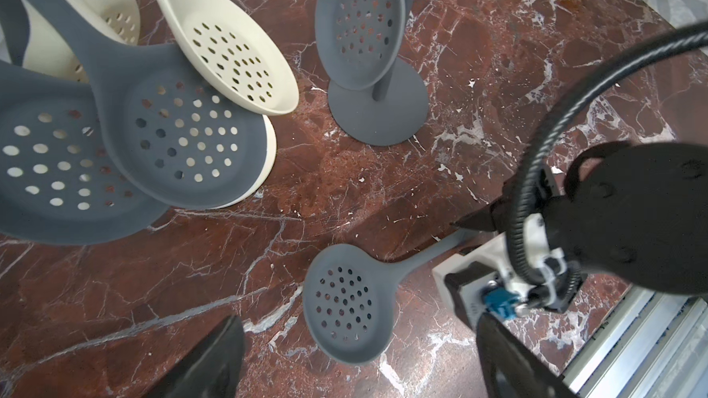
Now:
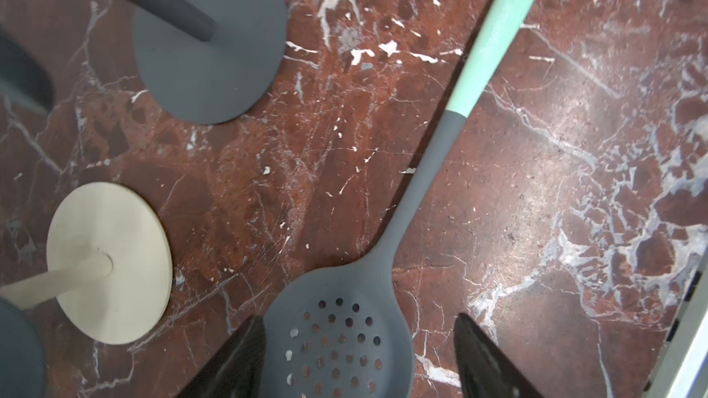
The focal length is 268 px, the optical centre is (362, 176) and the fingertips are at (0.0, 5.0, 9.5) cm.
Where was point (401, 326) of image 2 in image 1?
[388, 318]
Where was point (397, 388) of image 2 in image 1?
[371, 349]
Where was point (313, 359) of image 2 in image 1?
[333, 295]
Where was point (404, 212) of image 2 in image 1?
[422, 257]
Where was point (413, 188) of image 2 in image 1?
[433, 248]
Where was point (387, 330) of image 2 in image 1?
[377, 315]
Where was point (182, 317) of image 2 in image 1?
[239, 218]
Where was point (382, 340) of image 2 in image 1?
[372, 318]
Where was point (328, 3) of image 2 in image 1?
[442, 136]
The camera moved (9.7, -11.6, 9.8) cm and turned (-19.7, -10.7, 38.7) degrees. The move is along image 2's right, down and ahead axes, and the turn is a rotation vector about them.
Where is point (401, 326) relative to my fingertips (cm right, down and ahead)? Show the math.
Match in image 1: (388, 318)
Lens distortion: small
With the camera's turn undone = (388, 318) rotated by (19.7, 10.7, -38.7) degrees = (484, 165)
Shift in y = 165 − 326 = -161 px
Pixels from centre = 165 − 176 = -11 px
Depth = (focal length × move down − pixels from centre × move ahead) ÷ shift = (268 × (-11.6) − (-11) × 9.8) ÷ (-161) = (-3108.8 − (-107.8)) ÷ (-161) = -3001 ÷ (-161) = 18.6 cm
Right of the camera ≈ 2.7 cm
Down from the camera ≈ 9.7 cm
From the fingertips = (right, down, depth) − fingertips = (2.7, 9.7, 18.6) − (0.0, 5.0, 9.5) = (2.7, 4.7, 9.1) cm
Would the fingertips close on that exact spot? no
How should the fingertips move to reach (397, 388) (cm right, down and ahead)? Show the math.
Match in image 1: (371, 349)
Lens distortion: small
With the camera's turn undone = (371, 349) rotated by (19.7, 10.7, -38.7) degrees = (485, 196)
Shift in y = 196 − 388 = -192 px
Pixels from centre = 196 − 176 = 20 px
Depth = (focal length × move down − pixels from centre × move ahead) ÷ shift = (268 × (-11.6) − 20 × 9.8) ÷ (-192) = (-3108.8 − 196) ÷ (-192) = -3304.8 ÷ (-192) = 17.2 cm
Right of the camera ≈ 2.2 cm
Down from the camera ≈ 12.7 cm
From the fingertips = (right, down, depth) − fingertips = (2.2, 12.7, 17.2) − (0.0, 5.0, 9.5) = (2.2, 7.7, 7.7) cm
Would the fingertips close on that exact spot? no
